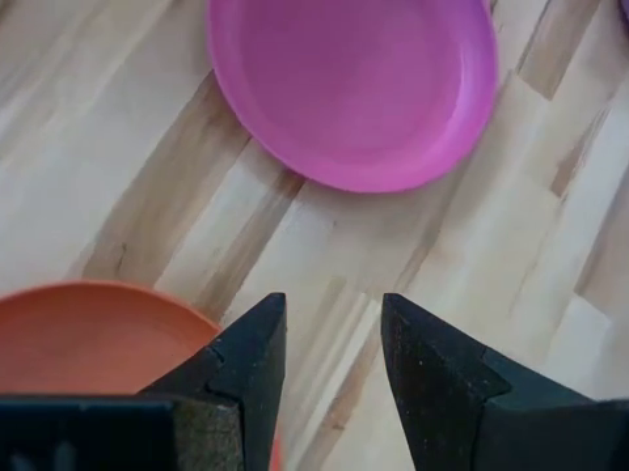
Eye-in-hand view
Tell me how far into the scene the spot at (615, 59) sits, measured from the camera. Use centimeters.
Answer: 36.7 cm from the camera.
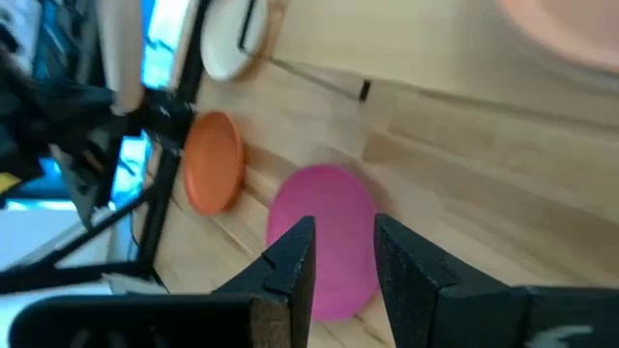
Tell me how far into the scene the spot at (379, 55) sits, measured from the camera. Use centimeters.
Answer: 22.2 cm from the camera.
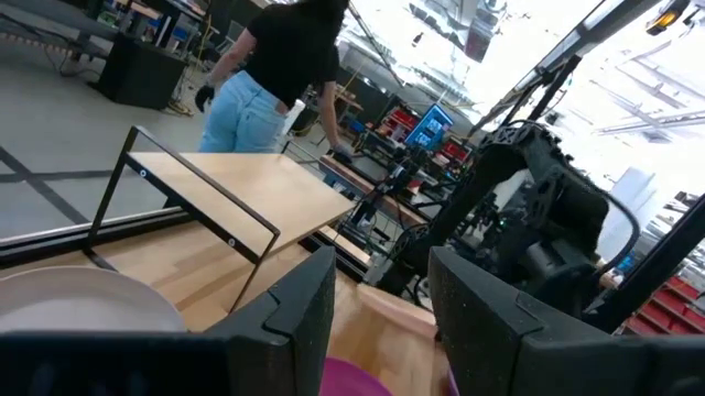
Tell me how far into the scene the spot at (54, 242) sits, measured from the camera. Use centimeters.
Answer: 40.6 cm from the camera.
